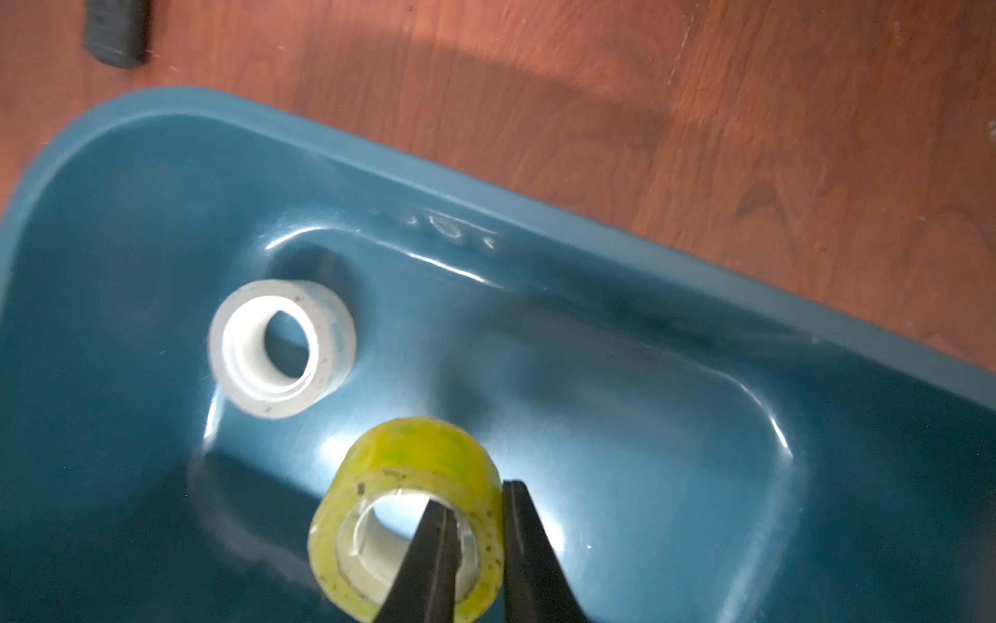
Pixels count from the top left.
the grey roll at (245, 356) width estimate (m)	0.052
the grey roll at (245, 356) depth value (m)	0.130
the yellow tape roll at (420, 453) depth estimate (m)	0.083
